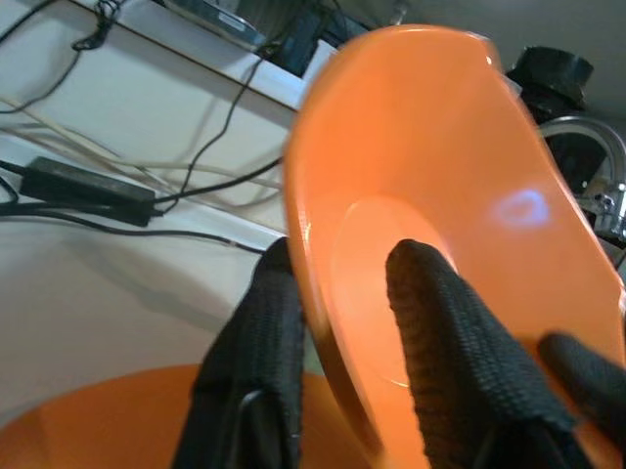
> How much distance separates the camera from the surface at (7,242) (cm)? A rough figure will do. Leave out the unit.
33
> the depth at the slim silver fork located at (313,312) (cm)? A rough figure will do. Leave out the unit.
not in the image
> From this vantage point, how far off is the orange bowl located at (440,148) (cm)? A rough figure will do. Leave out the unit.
19
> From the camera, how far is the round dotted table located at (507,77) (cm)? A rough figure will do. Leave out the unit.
round dotted table not visible
